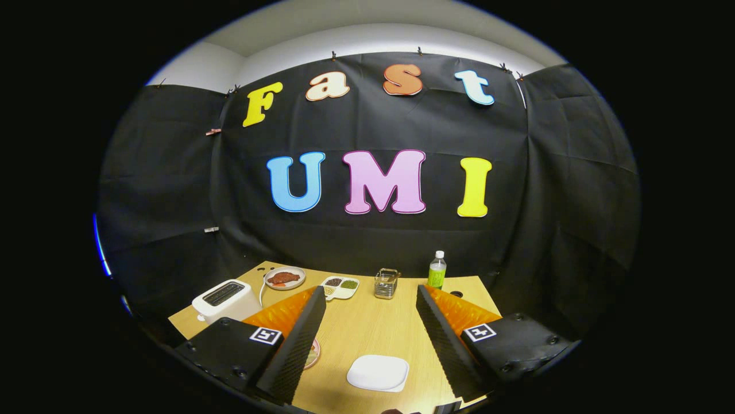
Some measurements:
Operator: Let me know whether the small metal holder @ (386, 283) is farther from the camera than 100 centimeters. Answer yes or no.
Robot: No
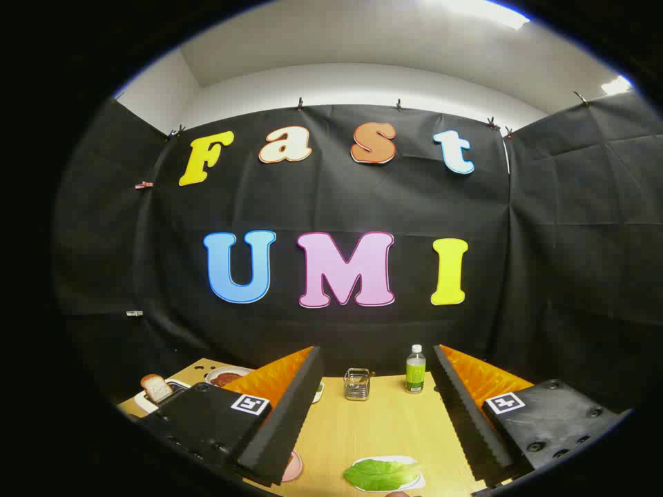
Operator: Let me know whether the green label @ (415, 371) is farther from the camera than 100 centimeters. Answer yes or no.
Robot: No
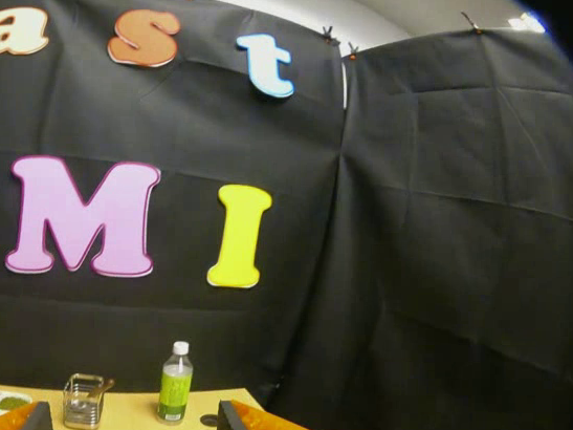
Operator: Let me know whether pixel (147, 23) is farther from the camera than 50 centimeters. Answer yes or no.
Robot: Yes
